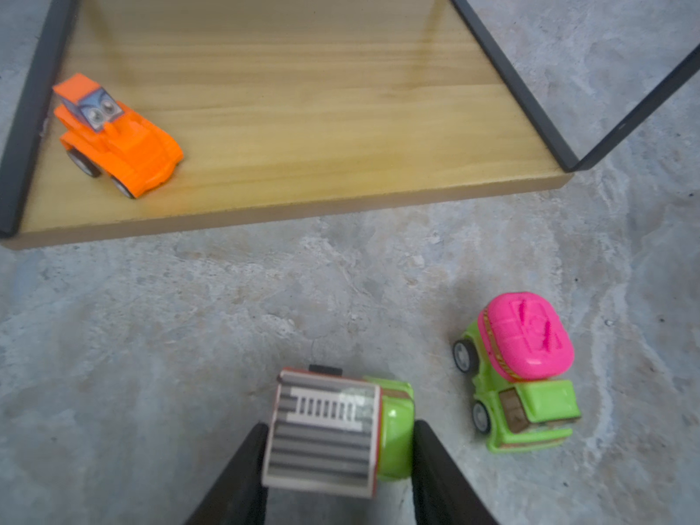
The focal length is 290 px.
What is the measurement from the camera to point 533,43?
0.860ft

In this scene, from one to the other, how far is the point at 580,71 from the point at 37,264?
379 millimetres

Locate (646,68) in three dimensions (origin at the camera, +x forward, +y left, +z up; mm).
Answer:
(267, -254, 155)

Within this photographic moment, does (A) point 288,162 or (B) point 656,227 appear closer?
(A) point 288,162

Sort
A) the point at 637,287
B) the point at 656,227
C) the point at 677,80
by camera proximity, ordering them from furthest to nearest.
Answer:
the point at 656,227, the point at 637,287, the point at 677,80

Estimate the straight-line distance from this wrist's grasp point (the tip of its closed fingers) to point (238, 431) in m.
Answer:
0.041

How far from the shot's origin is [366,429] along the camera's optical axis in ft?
0.258

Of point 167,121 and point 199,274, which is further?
point 167,121

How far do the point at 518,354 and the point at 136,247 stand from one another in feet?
0.533

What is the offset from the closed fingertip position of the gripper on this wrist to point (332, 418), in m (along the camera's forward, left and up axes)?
(-0.015, 0.000, 0.013)

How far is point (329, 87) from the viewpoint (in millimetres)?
183

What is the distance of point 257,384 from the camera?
116 mm

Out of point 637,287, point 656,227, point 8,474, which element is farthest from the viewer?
point 656,227

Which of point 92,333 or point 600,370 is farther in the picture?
point 600,370

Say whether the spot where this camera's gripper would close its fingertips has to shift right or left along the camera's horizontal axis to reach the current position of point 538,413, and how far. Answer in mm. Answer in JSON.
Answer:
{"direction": "right", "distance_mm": 65}

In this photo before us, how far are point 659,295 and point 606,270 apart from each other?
0.029m

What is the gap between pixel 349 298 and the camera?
13.7 cm

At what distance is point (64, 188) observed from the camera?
0.128 meters

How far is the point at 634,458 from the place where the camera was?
0.124 m

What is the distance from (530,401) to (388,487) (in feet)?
0.188

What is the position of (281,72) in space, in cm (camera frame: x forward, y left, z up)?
(18.3, 4.3, 11.0)

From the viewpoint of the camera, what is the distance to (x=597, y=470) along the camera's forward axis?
0.120 metres

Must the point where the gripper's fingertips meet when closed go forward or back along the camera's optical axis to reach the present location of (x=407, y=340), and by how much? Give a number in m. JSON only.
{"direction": "forward", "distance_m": 0.039}

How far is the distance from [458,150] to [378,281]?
0.091m

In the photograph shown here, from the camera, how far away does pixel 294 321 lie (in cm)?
12.9

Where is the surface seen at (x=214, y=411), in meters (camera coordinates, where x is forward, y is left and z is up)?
(0.109, 0.052, -0.053)

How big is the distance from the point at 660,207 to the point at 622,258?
0.057 metres
